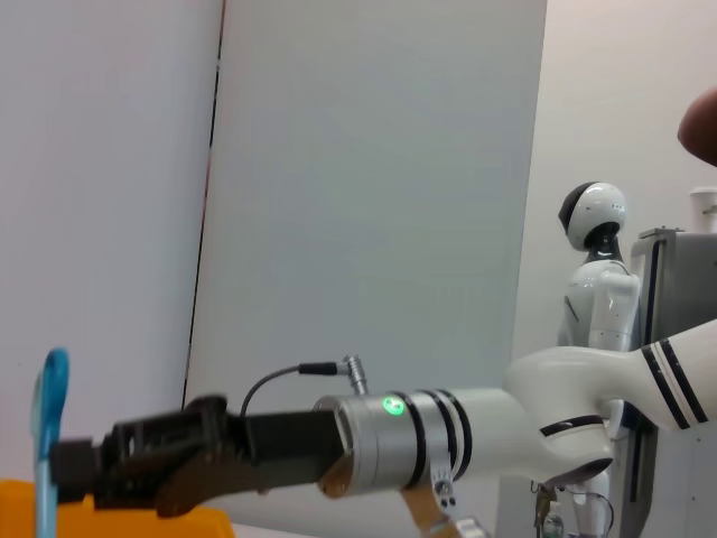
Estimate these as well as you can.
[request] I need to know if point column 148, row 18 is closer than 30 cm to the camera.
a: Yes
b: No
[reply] b
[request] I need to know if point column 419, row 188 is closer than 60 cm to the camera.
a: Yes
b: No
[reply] b
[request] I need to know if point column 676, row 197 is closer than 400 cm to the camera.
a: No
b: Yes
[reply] b
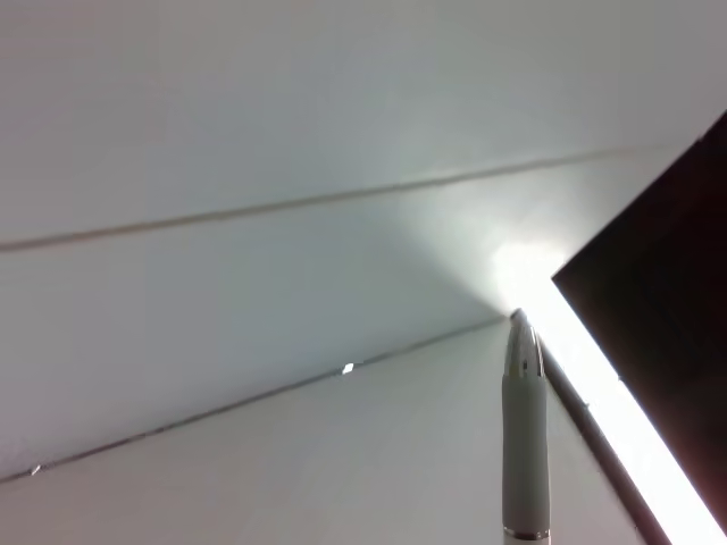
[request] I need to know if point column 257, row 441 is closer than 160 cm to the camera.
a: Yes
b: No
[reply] a
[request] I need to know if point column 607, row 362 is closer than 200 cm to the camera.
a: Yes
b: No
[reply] b
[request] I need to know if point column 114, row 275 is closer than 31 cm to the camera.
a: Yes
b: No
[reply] b
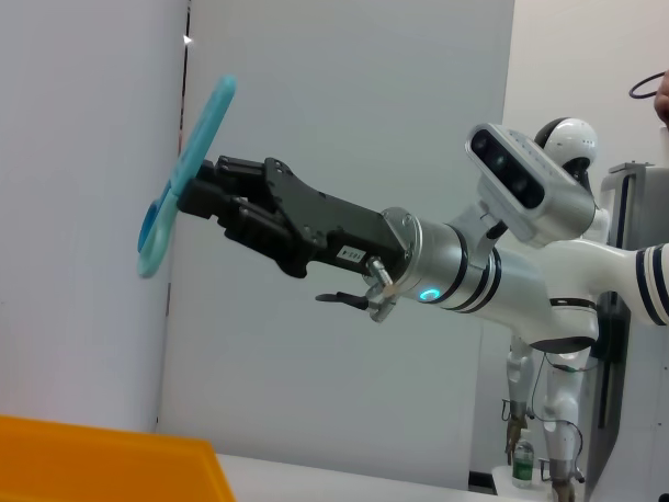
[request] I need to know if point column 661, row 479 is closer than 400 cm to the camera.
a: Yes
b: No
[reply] a
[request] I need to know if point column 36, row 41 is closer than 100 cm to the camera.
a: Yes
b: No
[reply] a
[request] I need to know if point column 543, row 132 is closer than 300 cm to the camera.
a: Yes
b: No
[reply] a
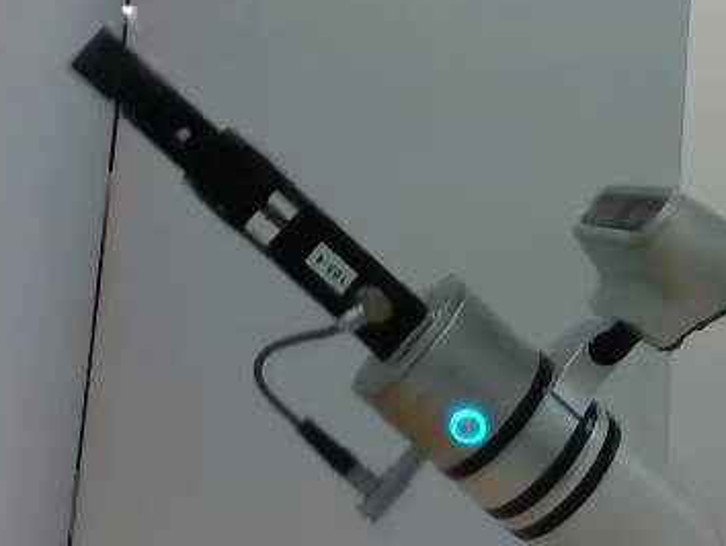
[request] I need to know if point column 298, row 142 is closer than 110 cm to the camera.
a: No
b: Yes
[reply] b
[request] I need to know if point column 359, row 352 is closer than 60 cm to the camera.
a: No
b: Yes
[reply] a
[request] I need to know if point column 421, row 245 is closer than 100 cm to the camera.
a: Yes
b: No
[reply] a
